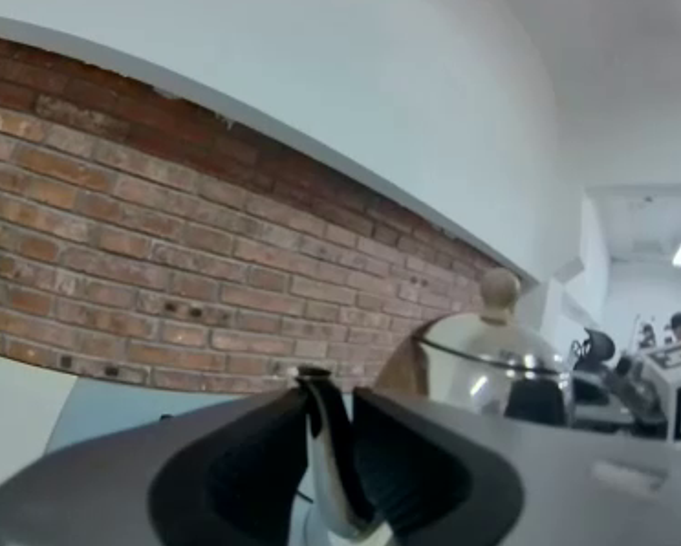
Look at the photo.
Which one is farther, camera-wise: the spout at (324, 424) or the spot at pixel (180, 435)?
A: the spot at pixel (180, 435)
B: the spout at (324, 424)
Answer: B
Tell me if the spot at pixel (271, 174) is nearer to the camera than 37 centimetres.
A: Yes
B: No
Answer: B
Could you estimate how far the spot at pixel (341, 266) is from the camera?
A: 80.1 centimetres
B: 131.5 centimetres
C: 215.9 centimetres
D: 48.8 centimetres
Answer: A
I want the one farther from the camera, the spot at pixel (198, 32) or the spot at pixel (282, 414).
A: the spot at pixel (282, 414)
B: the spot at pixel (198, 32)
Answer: B
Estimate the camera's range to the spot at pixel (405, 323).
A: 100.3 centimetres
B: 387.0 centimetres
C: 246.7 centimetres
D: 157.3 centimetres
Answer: A
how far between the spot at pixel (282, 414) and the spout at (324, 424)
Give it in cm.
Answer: 2.4 centimetres
